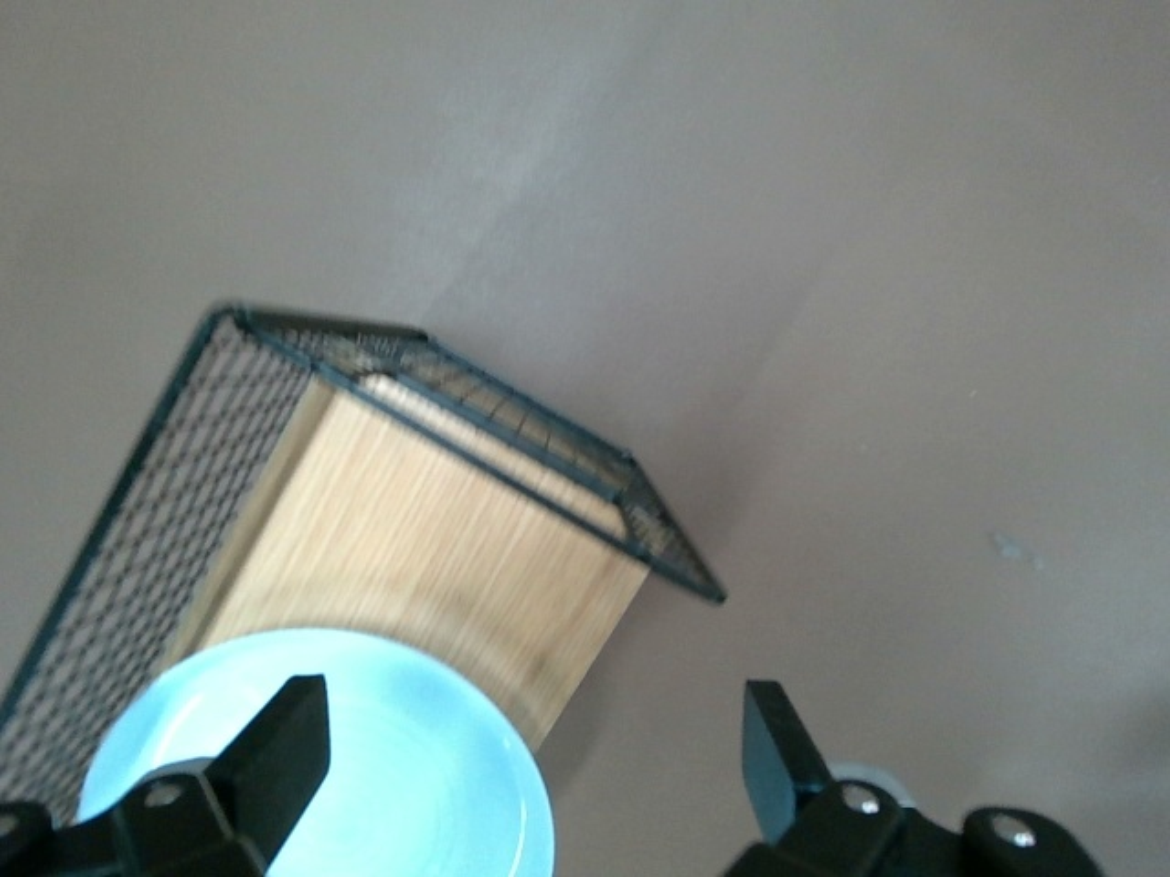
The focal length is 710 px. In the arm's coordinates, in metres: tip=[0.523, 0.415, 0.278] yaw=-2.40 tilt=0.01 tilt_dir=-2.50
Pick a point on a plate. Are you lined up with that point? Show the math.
Plate: at (432, 790)
Going straight down, the gripper lands at: (555, 554)
Offset right in the image ≈ -0.052 m
Offset up in the image ≈ -0.097 m
Image right, in the arm's axes = (cos(yaw), sin(yaw)) = (cos(-2.40), sin(-2.40)) = (-0.737, -0.675)
Image up, in the arm's axes = (-sin(yaw), cos(yaw)) = (0.675, -0.737)
Move = offset right · image right + offset up · image up = -0.052 · (-0.737, -0.675) + (-0.097) · (0.675, -0.737) = (-0.027, 0.107) m
Target = tip + move = (0.523, 0.415) + (-0.027, 0.107) = (0.496, 0.522) m
Length of the move = √((-0.027)² + 0.107²) = 0.110 m
Lined up (within 0.02 m)? 0.110 ≥ 0.02, so no
